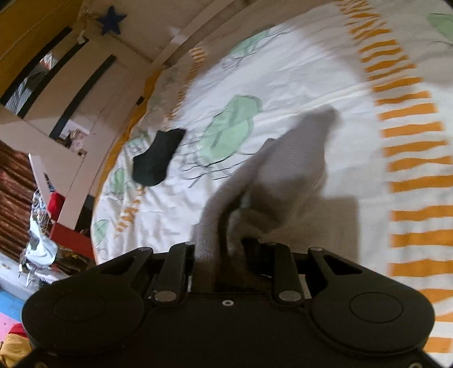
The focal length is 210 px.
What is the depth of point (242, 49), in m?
0.695
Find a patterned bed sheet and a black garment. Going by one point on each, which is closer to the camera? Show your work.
Patterned bed sheet: pixel (283, 70), depth ≈ 46.5 cm
Black garment: pixel (158, 158), depth ≈ 70.2 cm
Compare the depths: 46.5 < 70.2
Answer: patterned bed sheet
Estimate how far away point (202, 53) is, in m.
1.004
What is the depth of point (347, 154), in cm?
26.0
